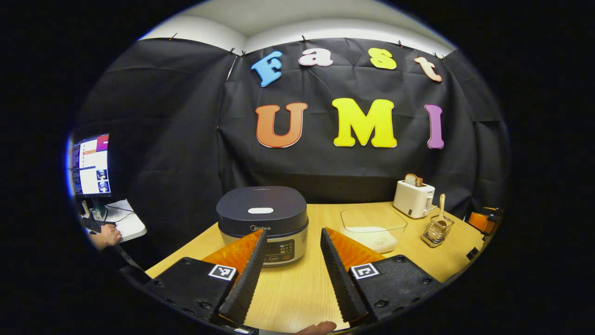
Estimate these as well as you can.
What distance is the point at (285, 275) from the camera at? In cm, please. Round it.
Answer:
~25 cm.
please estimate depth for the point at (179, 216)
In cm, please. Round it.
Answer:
~63 cm.
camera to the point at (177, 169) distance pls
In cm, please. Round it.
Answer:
~63 cm.
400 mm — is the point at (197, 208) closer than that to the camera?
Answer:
No.
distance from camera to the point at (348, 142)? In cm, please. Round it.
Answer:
~67 cm.
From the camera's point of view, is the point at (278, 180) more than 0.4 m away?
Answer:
Yes.
